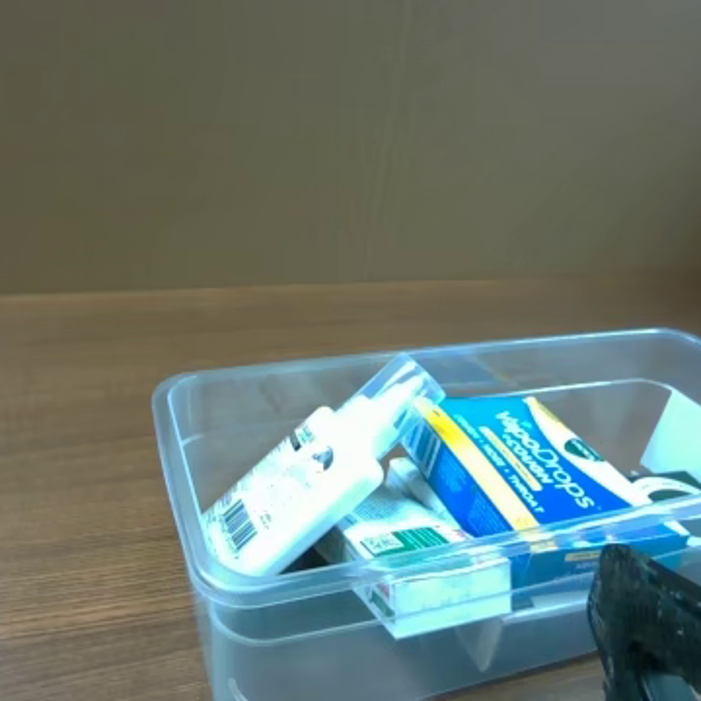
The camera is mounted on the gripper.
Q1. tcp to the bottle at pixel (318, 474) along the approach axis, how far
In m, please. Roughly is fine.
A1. About 0.15 m

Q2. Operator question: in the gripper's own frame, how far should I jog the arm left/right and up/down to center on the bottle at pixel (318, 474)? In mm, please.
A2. Right by 11 mm, then down by 94 mm

